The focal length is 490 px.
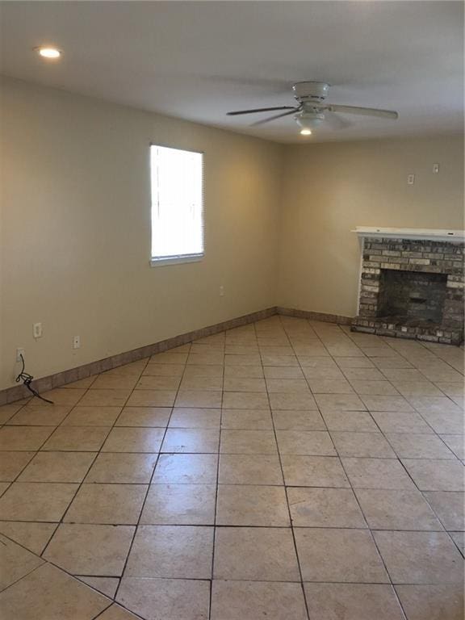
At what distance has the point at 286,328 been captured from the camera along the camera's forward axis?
6172 millimetres

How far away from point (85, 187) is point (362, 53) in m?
2.33

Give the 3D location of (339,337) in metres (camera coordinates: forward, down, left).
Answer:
(5.76, 0.33, -1.25)

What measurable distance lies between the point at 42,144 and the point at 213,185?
2.18 m

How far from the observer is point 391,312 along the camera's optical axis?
6316 mm

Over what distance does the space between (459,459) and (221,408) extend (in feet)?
5.28

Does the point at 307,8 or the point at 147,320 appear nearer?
the point at 307,8

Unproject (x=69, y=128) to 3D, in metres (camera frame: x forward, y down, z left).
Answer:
(3.74, -1.38, 1.24)

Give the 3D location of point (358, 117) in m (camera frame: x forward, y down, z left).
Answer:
(4.32, -1.70, -1.11)

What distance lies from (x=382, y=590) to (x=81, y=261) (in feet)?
10.3

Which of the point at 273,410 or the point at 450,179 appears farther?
the point at 450,179

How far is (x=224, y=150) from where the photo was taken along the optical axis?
17.9 ft

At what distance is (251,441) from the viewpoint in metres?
3.13

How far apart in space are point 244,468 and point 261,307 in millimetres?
3924

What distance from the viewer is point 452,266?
5.55 m

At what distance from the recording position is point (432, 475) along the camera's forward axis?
2.79m

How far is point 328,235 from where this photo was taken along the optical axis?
6.38 m

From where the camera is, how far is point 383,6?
1979mm

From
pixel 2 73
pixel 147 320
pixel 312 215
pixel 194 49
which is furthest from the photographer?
pixel 312 215

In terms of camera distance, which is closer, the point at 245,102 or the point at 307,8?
the point at 307,8

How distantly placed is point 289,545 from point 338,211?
189 inches

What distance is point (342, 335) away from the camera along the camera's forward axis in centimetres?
587

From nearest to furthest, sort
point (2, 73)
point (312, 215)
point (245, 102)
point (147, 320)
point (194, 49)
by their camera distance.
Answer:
point (194, 49) < point (2, 73) < point (245, 102) < point (147, 320) < point (312, 215)
